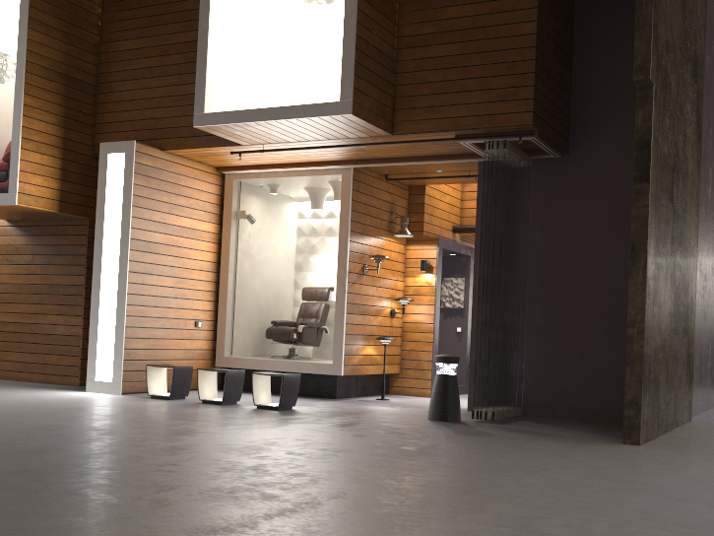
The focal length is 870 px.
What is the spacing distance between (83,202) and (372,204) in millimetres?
3802

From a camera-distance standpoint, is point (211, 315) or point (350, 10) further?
point (211, 315)

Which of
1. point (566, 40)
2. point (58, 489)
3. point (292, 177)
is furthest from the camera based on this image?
point (292, 177)

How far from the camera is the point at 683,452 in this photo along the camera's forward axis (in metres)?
7.15

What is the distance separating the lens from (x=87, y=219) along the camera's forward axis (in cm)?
1174

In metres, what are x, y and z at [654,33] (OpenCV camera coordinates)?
(2.63, -2.08, 7.72)

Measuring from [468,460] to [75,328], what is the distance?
716cm

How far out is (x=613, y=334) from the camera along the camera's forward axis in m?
9.68

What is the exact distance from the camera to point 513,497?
478 centimetres

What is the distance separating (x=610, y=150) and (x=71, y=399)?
6633mm

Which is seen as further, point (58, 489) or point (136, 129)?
point (136, 129)

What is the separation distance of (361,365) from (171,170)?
139 inches

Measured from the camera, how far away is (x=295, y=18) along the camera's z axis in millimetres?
11357

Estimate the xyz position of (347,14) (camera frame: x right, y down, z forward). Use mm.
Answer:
(-95, -2560, 8969)

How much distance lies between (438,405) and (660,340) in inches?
91.3

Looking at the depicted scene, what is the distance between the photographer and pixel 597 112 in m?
10.0

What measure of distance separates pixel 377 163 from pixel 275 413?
3.58 m

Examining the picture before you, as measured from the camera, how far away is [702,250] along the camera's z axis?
1142 cm

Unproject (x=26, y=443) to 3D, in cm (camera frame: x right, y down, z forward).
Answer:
(-229, 122, 609)

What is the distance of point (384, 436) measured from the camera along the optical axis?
738cm

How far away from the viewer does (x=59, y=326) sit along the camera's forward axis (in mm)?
11818

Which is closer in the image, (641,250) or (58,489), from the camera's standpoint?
(58,489)

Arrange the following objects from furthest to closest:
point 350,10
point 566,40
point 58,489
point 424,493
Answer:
point 566,40 → point 350,10 → point 424,493 → point 58,489
